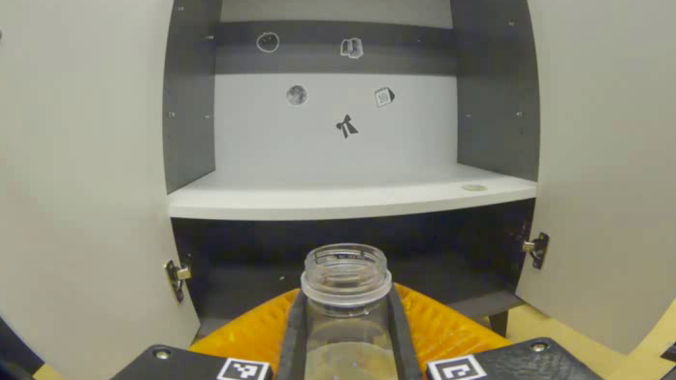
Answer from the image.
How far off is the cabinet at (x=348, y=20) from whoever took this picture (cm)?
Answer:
55.5 cm
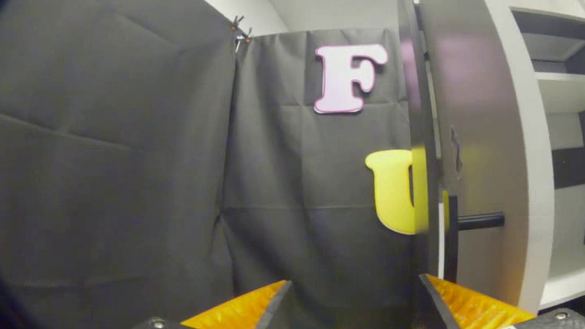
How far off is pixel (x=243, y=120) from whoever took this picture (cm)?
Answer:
108.1 cm
